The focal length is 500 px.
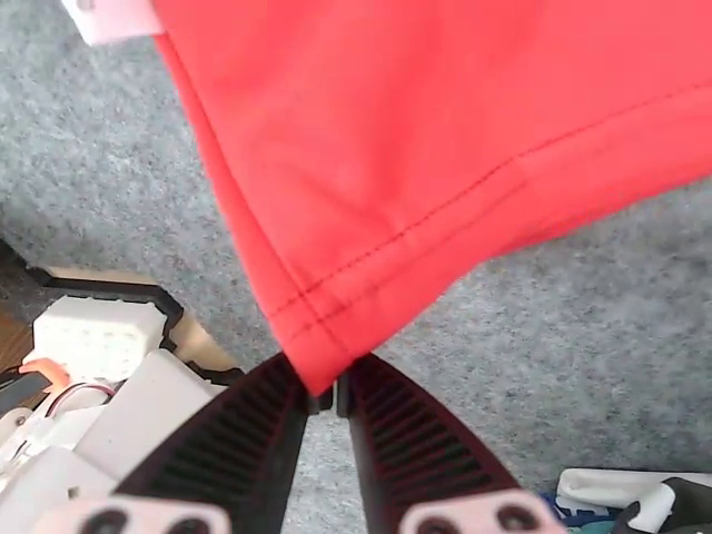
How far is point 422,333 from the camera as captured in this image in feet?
0.634

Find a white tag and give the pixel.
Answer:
[111,17]

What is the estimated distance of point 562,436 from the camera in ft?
0.681

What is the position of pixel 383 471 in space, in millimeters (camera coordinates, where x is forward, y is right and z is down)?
(88, 3, 36)

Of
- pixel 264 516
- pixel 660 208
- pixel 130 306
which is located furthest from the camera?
pixel 130 306

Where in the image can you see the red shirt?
(446, 146)

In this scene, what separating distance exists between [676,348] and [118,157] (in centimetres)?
20.4

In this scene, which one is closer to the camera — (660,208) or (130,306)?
(660,208)

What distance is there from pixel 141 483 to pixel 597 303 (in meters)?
0.144

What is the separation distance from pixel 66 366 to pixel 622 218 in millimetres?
236

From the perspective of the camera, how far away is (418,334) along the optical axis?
194mm

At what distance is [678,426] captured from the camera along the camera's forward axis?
190 mm

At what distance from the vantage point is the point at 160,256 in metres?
0.202

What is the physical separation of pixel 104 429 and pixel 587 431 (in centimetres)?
18.9

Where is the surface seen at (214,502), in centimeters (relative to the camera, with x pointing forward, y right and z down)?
(7.9, -2.4, 3.7)

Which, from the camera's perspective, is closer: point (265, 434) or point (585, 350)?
point (265, 434)

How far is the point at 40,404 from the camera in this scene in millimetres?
229

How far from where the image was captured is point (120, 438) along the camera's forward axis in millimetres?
193

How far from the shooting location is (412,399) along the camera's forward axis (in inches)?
4.15
